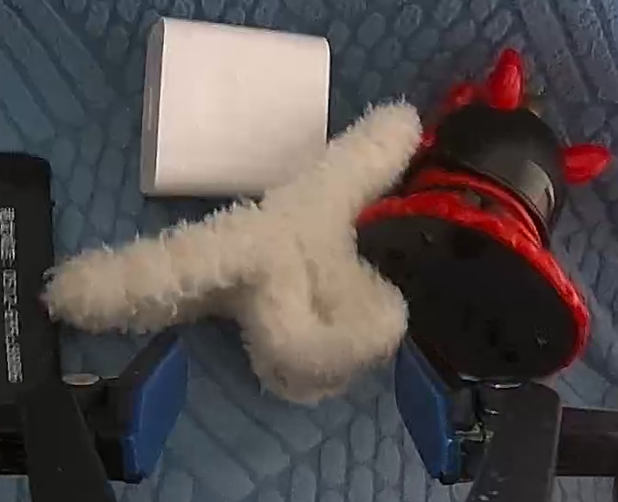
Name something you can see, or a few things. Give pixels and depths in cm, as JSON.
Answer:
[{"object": "white box", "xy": [234, 120], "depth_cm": 19.1}, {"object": "black stick", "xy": [8, 275], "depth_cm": 17.0}, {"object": "fluffy cream toy", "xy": [256, 256], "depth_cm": 16.6}]

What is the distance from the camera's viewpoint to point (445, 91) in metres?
0.211

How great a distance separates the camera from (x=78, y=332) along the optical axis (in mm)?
176

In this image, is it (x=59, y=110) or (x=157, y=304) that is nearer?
(x=157, y=304)

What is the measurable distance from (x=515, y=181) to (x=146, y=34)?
0.119 metres

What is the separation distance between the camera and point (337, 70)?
0.210 metres

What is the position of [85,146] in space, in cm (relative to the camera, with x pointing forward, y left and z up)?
(20.0, 6.8, 3.1)

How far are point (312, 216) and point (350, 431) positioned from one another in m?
0.065

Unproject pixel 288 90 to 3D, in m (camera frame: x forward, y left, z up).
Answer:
(0.196, 0.006, 0.047)

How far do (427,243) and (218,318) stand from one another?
0.065m

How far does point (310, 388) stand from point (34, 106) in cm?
11.9

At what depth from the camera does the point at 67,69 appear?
0.199 m

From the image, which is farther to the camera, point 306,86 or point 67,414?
point 306,86

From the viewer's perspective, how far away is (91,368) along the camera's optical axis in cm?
17.4

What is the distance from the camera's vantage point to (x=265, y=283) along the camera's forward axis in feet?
0.545

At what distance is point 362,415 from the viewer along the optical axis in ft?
0.646

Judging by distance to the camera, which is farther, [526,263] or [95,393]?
[526,263]

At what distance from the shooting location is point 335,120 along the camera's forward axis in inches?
8.62
